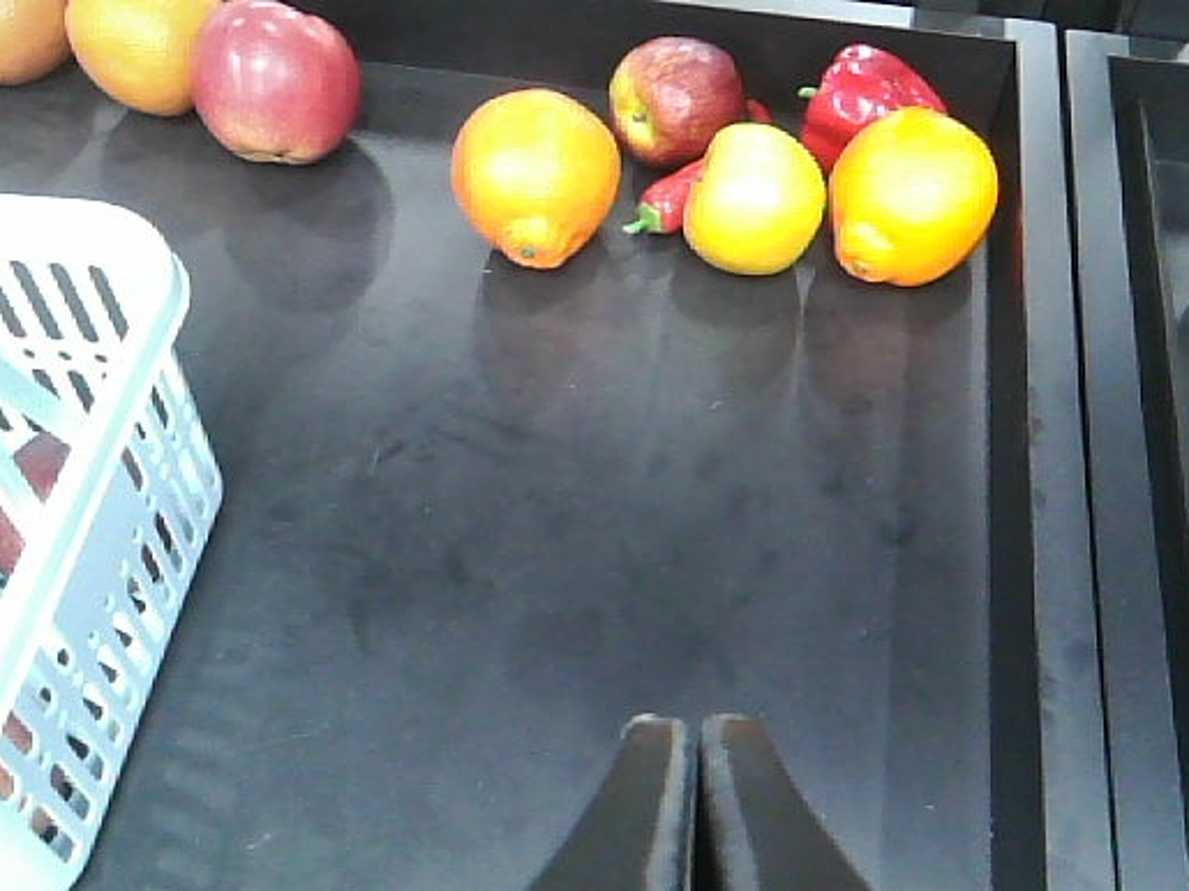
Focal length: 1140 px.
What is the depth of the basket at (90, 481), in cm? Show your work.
Physical size ≈ 26.4 cm
Endpoints: (90, 201), (90, 859)
Apparent size = 859 - 201 = 658 px
Depth = focal length * physical size / apparent size = 1140 * 26.4 / 658 = 45.7 cm
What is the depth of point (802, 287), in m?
0.673
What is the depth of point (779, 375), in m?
0.632
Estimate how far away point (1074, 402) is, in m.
0.541
